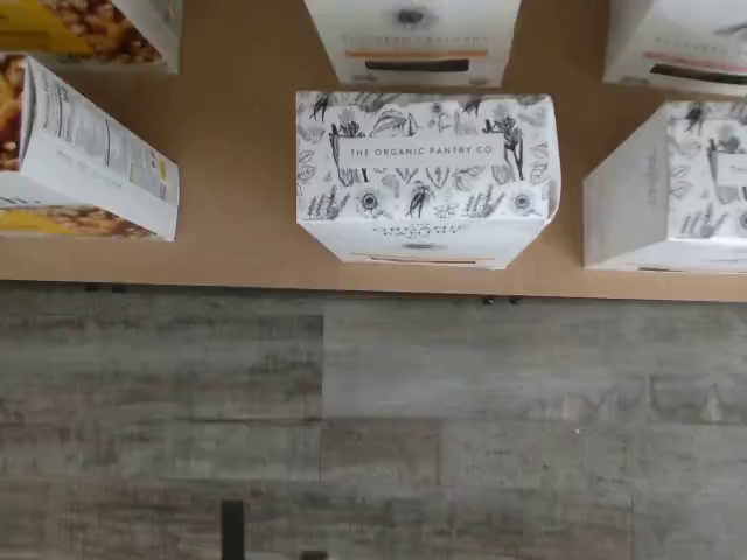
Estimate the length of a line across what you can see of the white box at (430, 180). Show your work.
True span ~ 12.3 cm
Edge pixels: (296, 178), (559, 183)
Span in pixels = sqrt((559 - 296)**2 + (183 - 178)**2) = 263 px
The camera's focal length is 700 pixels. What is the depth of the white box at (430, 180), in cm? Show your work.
Distance from the camera = focal length * true span / span in pixels = 700 * 12.3 / 263 = 32.7 cm
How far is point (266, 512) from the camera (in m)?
0.575
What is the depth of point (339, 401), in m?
0.579
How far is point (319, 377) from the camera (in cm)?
58.2
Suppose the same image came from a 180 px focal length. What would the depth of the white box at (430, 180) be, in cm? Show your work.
Distance from the camera = focal length * true span / span in pixels = 180 * 12.3 / 263 = 8.4 cm
